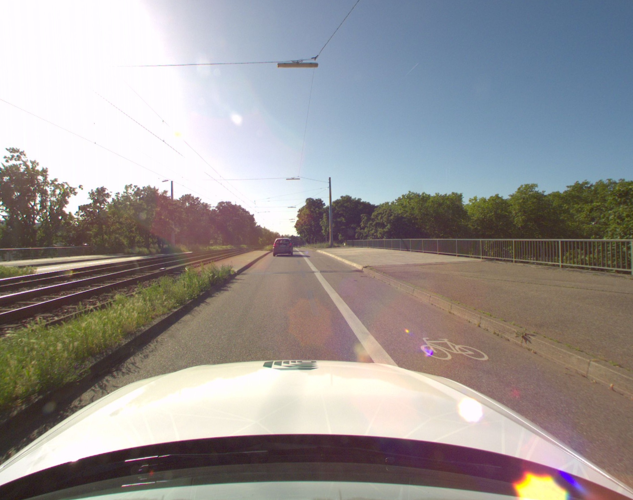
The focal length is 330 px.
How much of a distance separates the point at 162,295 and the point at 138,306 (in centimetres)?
203

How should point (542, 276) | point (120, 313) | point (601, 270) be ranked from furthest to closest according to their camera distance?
point (601, 270)
point (542, 276)
point (120, 313)

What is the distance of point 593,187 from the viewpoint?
273ft

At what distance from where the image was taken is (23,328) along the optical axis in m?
3.91

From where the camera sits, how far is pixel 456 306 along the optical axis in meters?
6.80

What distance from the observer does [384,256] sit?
2127 centimetres

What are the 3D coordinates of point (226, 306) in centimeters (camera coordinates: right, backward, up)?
(-202, -718, -125)

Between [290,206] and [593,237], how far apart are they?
52717 mm

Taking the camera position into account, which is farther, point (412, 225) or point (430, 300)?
point (412, 225)

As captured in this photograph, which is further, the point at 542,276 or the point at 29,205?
the point at 29,205

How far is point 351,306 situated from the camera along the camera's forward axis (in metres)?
7.25

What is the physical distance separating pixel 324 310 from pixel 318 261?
1268 cm

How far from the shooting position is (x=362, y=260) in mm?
18247

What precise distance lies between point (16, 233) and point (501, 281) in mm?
64234

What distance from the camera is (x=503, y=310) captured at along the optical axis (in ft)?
20.5

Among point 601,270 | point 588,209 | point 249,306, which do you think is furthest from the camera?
point 588,209

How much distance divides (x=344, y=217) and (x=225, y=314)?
5749 cm

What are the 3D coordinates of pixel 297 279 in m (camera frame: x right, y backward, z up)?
(-0.73, -11.56, -1.04)

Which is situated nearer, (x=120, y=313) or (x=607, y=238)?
(x=120, y=313)

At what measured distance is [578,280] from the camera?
9.19 m

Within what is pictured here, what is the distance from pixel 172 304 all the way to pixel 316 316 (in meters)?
2.92

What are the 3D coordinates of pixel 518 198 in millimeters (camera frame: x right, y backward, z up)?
(36621, -63155, 9499)

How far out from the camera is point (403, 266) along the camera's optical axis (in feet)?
47.1
